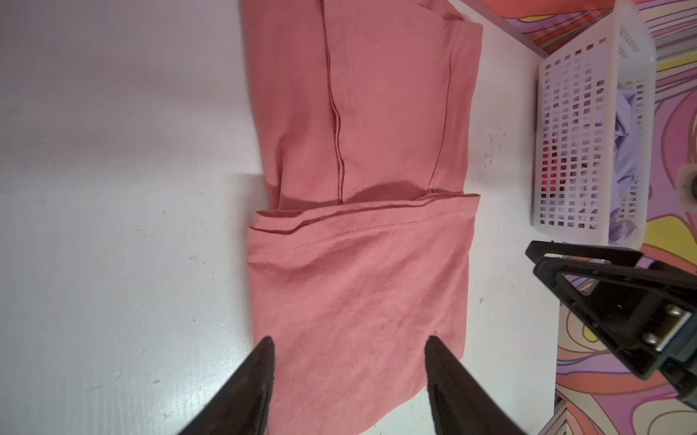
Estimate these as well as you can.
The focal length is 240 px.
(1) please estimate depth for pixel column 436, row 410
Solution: 3.3 inches.
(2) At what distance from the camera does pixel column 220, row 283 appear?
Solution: 7.0 inches.
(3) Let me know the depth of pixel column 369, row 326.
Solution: 9.3 inches.
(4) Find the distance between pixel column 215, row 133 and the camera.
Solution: 6.8 inches.
